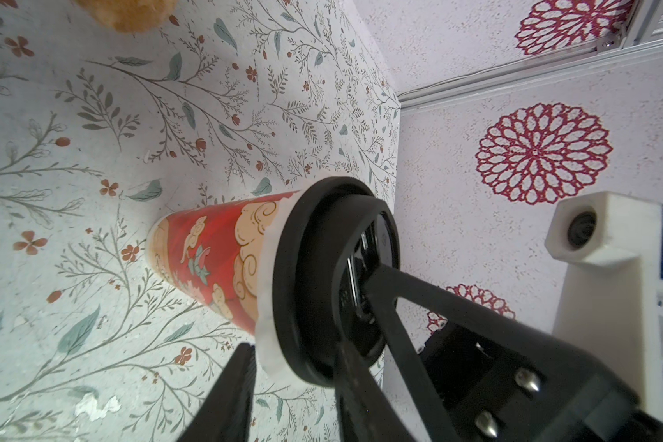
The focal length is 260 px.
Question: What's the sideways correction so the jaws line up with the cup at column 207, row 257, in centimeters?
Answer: Left: 5.2 cm.

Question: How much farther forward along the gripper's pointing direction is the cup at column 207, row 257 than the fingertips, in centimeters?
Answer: Approx. 5.7 cm.

